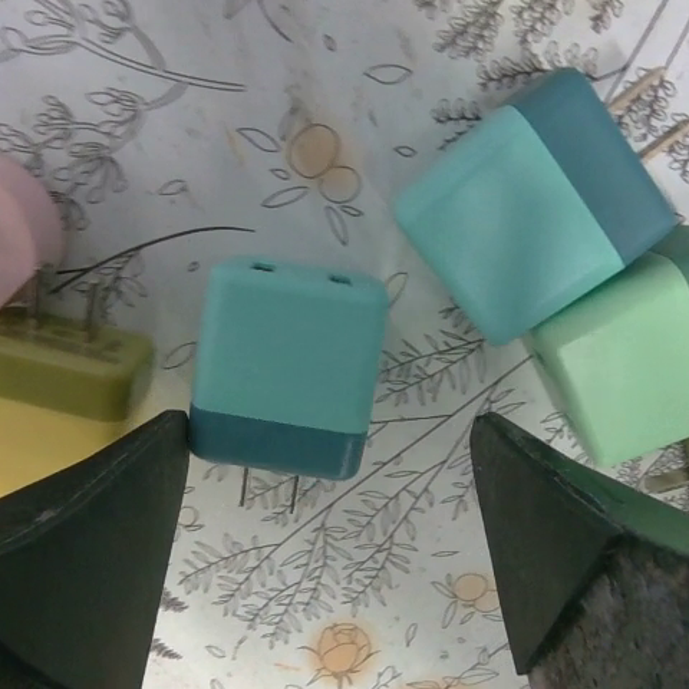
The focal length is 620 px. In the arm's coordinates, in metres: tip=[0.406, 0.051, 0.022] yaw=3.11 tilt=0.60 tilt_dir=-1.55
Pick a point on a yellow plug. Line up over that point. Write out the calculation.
Yellow plug: pixel (50, 372)
Spot straight below the gripper: (329, 427)
Offset right in the image ≈ -0.062 m
Offset up in the image ≈ 0.017 m
Image right, in the arm's axes = (cos(yaw), sin(yaw)) = (cos(3.11), sin(3.11)) = (-1.000, 0.032)
Image up, in the arm's axes = (-sin(yaw), cos(yaw)) = (-0.032, -1.000)
Move = offset right × image right + offset up × image up = -0.062 × (-1.000, 0.032) + 0.017 × (-0.032, -1.000) = (0.061, -0.019) m
Goal = tip + move = (0.406, 0.051) + (0.061, -0.019) = (0.467, 0.032) m
Length of the move = √(0.061² + (-0.019)²) = 0.064 m
Lined up before moving (within 0.02 m)? 0.064 ≥ 0.02, so no
